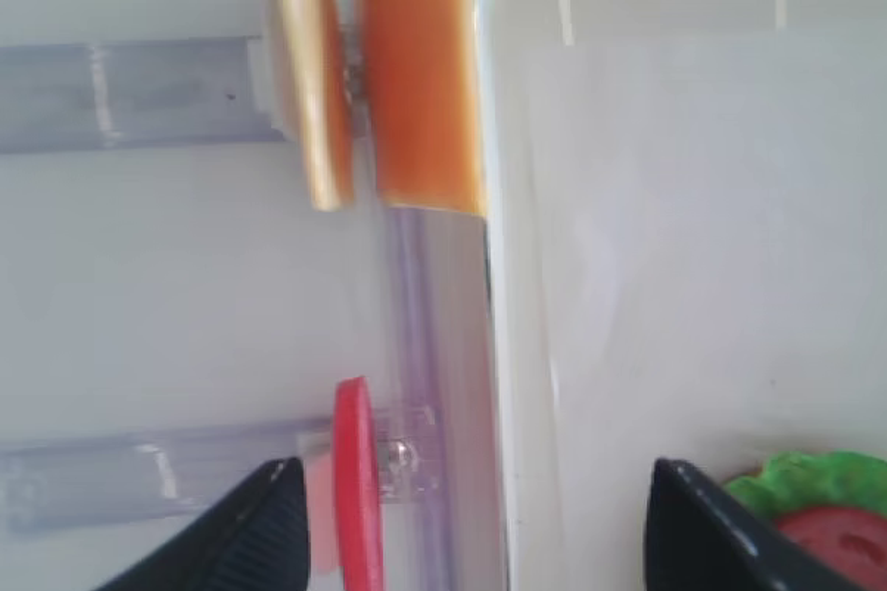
Measured at the fingertips, my distance to the tomato slice at column 859, row 544 is 8.9in.
